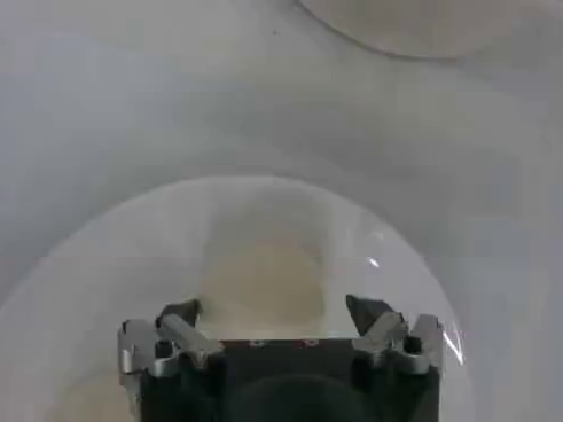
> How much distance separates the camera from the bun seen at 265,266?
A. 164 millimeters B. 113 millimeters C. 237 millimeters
C.
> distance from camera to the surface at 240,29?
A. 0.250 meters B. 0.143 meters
A.
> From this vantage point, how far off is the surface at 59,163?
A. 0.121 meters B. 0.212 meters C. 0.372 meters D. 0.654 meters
B.
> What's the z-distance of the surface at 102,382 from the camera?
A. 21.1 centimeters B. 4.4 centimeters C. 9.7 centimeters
A.
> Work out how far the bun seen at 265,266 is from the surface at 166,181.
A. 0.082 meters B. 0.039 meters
A.
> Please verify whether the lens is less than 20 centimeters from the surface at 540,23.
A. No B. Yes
A.
